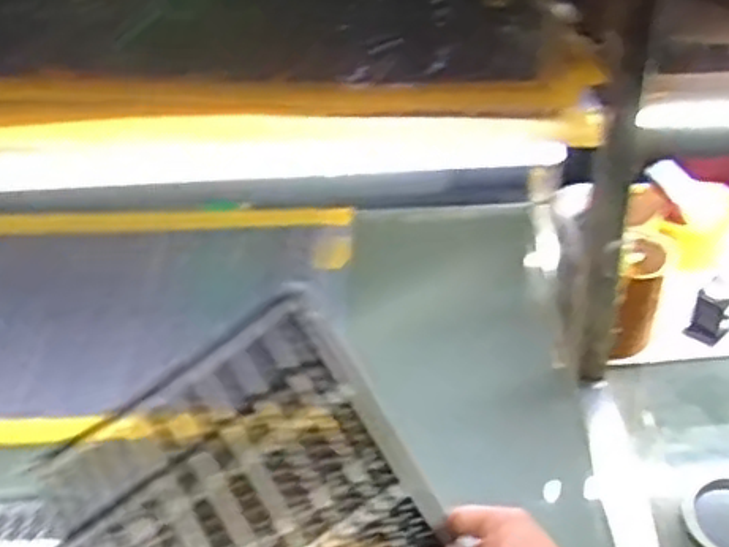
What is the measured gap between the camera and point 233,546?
2.111ft

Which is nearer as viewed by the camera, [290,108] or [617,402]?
[290,108]

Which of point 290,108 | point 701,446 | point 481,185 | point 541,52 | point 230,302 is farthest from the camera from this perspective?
point 481,185

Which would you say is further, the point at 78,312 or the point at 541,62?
the point at 78,312

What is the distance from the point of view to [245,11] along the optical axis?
3.009ft

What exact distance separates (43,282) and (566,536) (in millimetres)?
647

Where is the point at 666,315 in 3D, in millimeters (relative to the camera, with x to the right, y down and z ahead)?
(299, 42, 883)

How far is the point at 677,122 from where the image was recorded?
729mm

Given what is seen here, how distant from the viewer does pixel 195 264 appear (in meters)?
1.009

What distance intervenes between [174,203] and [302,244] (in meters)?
0.170

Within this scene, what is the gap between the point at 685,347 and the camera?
88.4 cm

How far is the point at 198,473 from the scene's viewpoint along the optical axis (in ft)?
2.183

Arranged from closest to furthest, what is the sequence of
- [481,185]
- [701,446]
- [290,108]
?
[290,108], [701,446], [481,185]

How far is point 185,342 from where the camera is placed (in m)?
0.935

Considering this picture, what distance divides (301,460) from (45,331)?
42.4 centimetres

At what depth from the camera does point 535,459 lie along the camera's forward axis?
3.467 feet

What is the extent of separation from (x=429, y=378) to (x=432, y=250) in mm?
145

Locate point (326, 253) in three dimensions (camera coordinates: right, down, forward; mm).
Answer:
(-41, -22, 1009)

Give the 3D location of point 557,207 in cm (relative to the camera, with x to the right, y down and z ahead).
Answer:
(24.0, -8.2, 112.0)

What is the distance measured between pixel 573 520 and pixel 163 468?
549mm

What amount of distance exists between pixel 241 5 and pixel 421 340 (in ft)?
1.308

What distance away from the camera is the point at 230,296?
0.971 metres

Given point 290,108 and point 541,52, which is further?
point 541,52
